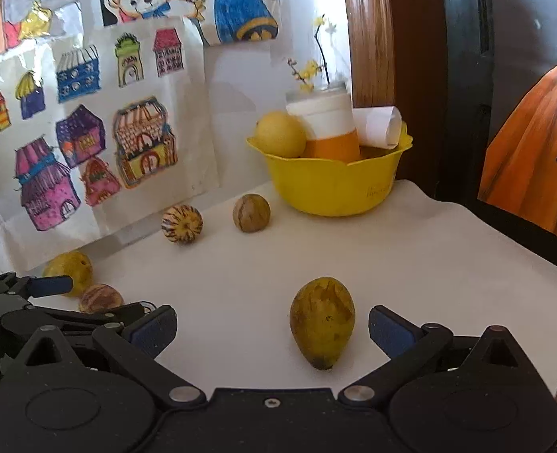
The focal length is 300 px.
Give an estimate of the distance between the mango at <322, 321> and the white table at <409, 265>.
around 14.6 centimeters
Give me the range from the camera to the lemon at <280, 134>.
around 31.8 centimeters
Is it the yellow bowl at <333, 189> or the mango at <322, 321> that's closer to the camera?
the mango
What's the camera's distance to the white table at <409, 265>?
around 29.9 centimeters
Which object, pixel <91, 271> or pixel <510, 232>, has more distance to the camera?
pixel <510, 232>
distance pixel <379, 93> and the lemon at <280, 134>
around 20.0 centimeters
